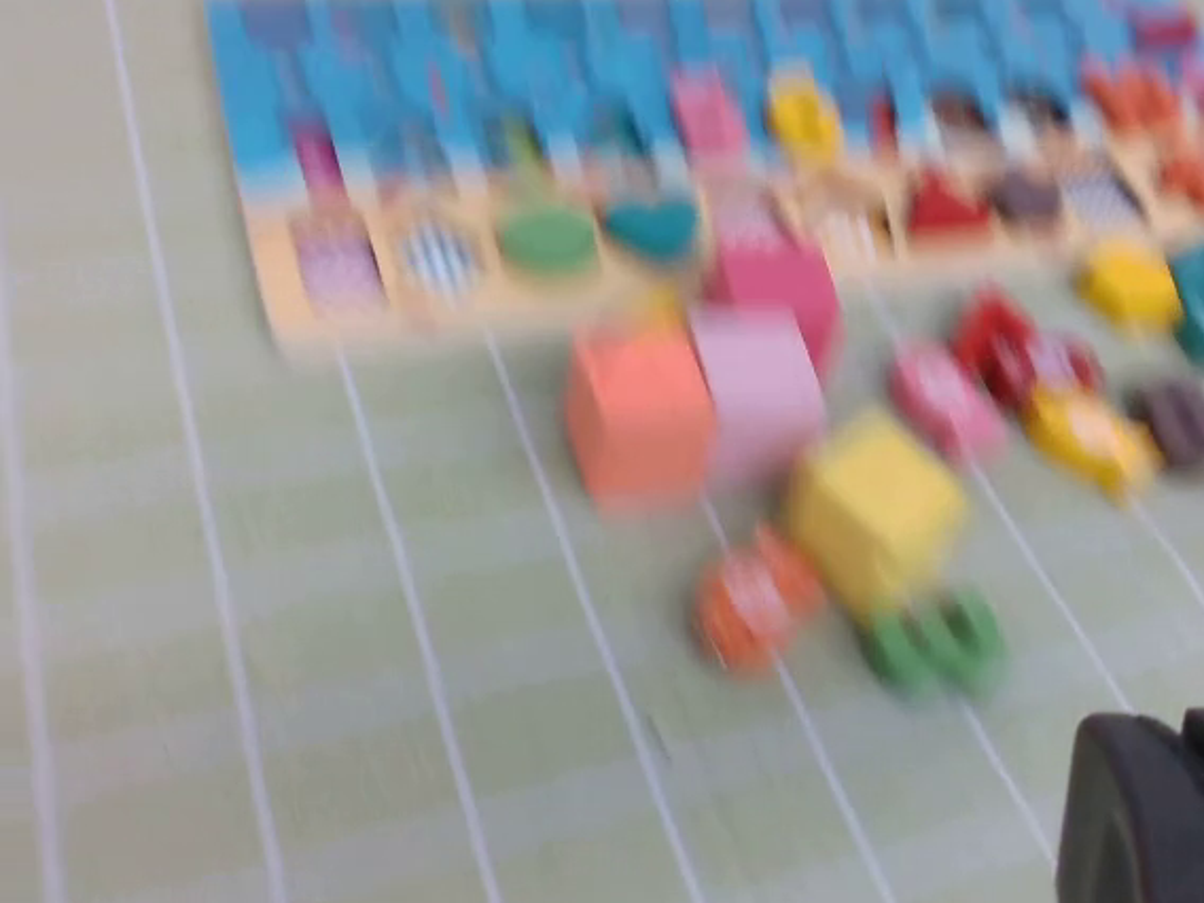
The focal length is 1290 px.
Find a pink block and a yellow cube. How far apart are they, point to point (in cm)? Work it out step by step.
Pink block: at (751, 350), depth ≈ 38.2 cm
Yellow cube: at (874, 505), depth ≈ 35.9 cm
Offset across the image ≈ 5.6 cm
Depth offset = 38.2 - 35.9 = 2.3 cm
Distance = √(offset across the image² + depth offset²) = √(5.6² + 2.3²) = 6.1 cm
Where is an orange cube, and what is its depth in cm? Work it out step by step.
Location: (639, 403)
Opposite edges: (641, 327), (641, 501)
Apparent size = 501 - 327 = 174 px
Actual size ≈ 5.2 cm
Depth = focal length × actual size / apparent size = 1290 × 5.2 / 174 = 38.6 cm
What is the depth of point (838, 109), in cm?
51.5
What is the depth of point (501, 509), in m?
0.37
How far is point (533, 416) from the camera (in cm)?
39.6
